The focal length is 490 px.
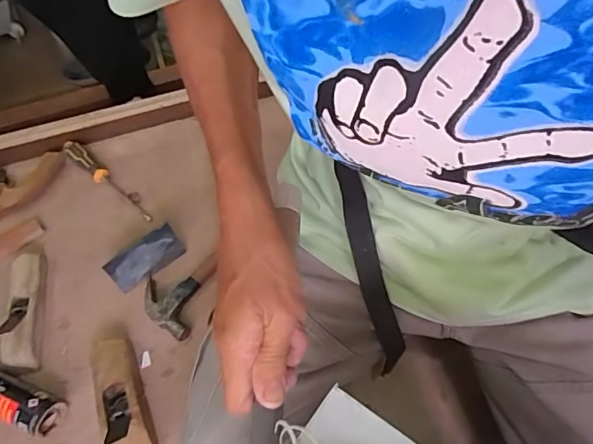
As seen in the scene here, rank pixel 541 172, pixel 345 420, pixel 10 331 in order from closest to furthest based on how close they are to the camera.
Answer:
pixel 541 172 → pixel 345 420 → pixel 10 331

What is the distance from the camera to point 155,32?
165.0 centimetres

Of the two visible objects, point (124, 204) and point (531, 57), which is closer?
point (531, 57)

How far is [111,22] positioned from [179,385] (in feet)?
3.235

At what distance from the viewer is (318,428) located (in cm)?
30.8

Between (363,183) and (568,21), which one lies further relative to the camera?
(363,183)

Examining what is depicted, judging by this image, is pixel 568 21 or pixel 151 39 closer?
pixel 568 21

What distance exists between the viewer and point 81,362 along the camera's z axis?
2.339 feet

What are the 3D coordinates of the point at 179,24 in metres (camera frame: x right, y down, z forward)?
(-0.089, -0.151, 0.379)

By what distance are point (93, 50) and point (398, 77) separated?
121.3 cm

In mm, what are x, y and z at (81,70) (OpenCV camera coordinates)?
(-754, -537, 1763)

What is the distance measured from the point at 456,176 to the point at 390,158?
0.039 meters

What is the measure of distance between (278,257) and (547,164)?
0.543 feet

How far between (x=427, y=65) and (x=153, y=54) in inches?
63.44

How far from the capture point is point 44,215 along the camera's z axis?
34.16 inches

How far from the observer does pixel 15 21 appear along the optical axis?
179.4 cm

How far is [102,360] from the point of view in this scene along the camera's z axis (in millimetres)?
679

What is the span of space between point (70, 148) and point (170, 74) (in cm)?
77.6

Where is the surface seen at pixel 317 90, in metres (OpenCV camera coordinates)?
(0.012, -0.072, 0.264)

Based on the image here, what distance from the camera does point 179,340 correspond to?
2.357 ft

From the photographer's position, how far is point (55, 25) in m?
1.145

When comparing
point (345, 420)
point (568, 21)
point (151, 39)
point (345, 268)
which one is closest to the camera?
point (568, 21)

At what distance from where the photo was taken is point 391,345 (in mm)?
493
